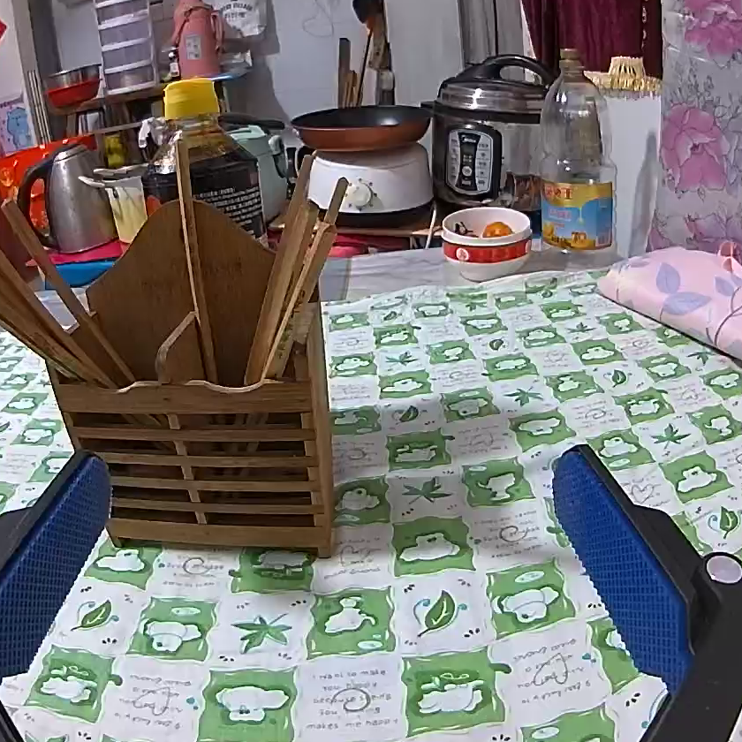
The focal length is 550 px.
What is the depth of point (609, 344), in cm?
47.6
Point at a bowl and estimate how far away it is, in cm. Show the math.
Pixel: (480, 258)
Opposite edges: (442, 244), (530, 244)
Apparent span = 530 - 442 = 88 px
Real span ≈ 11.3 cm
Distance from the camera = focal length * real span / apparent span = 550 * 11.3 / 88 = 70.6 cm
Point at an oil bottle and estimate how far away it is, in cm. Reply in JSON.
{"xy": [574, 170], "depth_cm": 66.9}
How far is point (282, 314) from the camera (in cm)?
24.0
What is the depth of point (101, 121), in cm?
218.7
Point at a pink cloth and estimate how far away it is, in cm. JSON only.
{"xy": [740, 318], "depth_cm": 39.1}
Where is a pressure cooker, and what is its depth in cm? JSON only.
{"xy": [486, 115], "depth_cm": 85.0}
